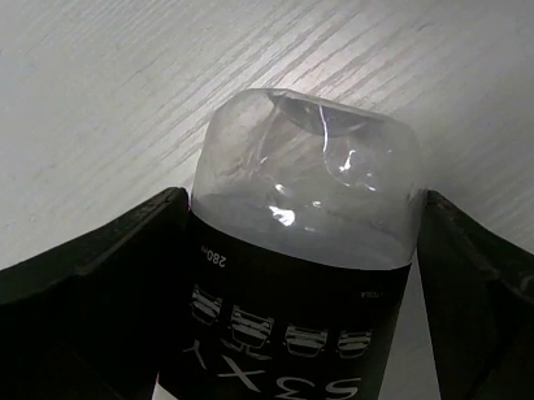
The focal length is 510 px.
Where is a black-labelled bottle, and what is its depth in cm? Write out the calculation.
Position in the image: (307, 205)
Edges: (188, 263), (400, 300)
Span in the image = √((400 - 188)² + (300 - 263)²) = 215 px
Physical span ≈ 5.3 cm
Depth = focal length × physical span / span in the image = 510 × 5.3 / 215 = 12.6 cm
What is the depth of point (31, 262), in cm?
9.0
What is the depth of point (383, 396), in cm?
16.7
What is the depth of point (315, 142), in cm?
13.4
